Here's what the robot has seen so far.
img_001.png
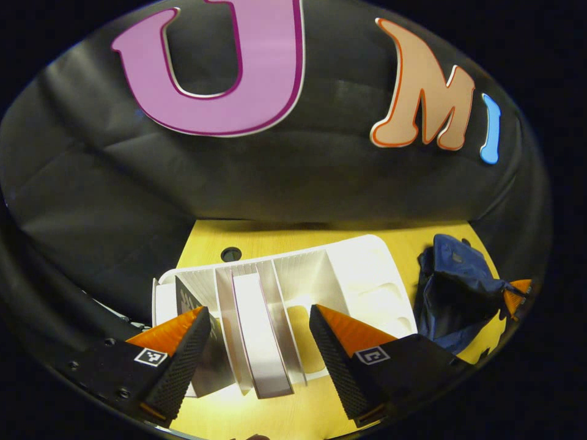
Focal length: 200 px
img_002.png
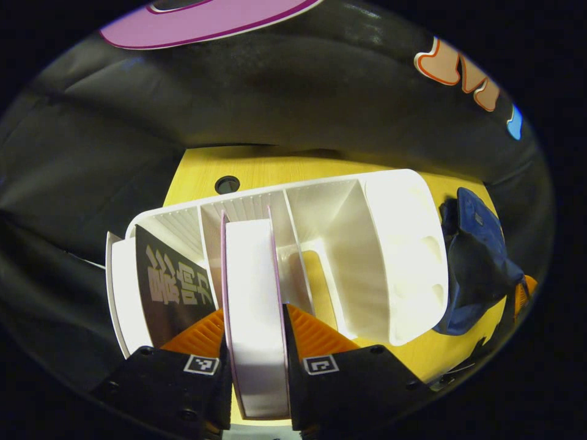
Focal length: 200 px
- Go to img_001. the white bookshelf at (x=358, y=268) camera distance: 25.3 cm
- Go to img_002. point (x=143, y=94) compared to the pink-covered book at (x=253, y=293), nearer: the pink-covered book at (x=253, y=293)
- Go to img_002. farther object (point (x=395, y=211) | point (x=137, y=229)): point (x=395, y=211)
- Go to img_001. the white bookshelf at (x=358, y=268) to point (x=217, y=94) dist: 31.7 cm
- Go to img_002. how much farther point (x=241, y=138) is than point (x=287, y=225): 13.2 cm
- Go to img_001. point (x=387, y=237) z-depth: 54.1 cm
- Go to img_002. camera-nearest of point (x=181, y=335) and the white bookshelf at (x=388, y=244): point (x=181, y=335)
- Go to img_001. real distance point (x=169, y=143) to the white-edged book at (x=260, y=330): 31.9 cm
